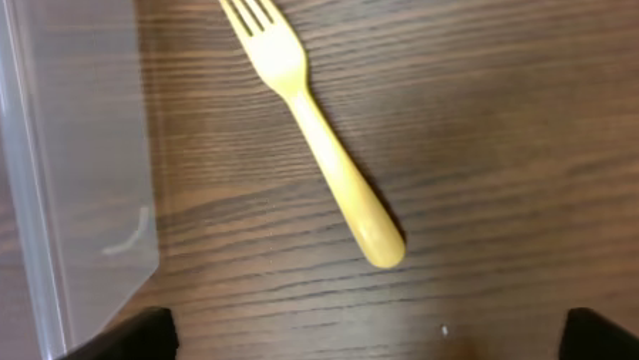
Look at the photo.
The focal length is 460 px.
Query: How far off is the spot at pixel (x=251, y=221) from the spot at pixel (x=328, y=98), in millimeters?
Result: My estimate is 80 mm.
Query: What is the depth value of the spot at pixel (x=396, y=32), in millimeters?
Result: It's roughly 219 mm from the lens.
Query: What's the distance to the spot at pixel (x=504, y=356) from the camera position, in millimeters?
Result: Depth: 254 mm.
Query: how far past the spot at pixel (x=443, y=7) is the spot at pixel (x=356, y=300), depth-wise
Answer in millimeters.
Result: Approximately 49 mm.
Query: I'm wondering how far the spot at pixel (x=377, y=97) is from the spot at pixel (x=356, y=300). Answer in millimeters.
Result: Around 114 mm, point to point.
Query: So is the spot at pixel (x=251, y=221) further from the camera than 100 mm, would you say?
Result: yep
